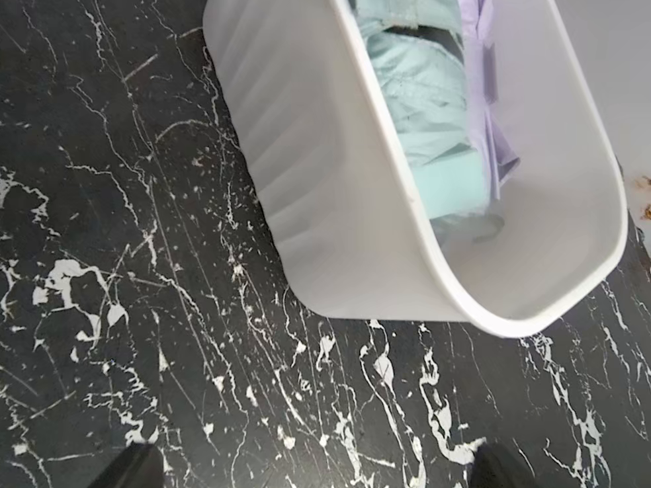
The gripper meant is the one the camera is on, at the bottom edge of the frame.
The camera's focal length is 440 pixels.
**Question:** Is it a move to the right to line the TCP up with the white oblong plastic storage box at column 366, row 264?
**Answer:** Yes.

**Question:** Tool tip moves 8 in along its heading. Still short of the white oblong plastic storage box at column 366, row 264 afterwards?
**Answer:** No.

